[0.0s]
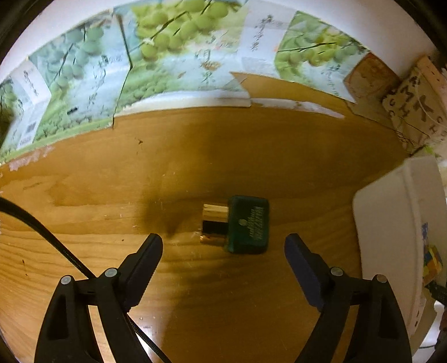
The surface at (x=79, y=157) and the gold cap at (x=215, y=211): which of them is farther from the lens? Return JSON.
{"estimate": "surface at (x=79, y=157)"}
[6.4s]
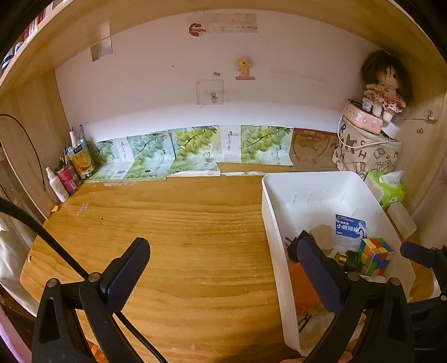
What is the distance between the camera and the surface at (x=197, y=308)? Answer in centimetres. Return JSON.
{"estimate_cm": 22.5}
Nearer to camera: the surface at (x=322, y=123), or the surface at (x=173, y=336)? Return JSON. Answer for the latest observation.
{"estimate": "surface at (x=173, y=336)"}
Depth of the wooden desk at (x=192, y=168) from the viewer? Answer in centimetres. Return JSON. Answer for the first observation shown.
{"estimate_cm": 15.0}
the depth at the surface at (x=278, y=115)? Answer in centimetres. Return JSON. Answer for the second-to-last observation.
{"estimate_cm": 18.6}
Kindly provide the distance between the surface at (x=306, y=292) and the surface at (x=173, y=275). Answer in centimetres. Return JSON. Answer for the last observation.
{"estimate_cm": 21.9}
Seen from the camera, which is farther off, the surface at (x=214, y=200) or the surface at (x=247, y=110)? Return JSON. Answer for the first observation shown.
{"estimate": "surface at (x=247, y=110)"}
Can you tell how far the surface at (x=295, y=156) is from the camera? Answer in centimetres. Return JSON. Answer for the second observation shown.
{"estimate_cm": 53.4}
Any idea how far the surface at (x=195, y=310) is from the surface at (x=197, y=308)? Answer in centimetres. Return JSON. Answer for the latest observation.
{"estimate_cm": 0.5}
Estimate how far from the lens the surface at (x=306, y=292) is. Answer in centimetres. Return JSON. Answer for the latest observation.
{"estimate_cm": 19.0}
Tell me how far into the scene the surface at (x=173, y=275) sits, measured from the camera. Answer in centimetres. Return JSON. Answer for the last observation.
{"estimate_cm": 27.2}
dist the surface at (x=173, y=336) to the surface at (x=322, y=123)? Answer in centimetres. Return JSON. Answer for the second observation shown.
{"estimate_cm": 62.9}
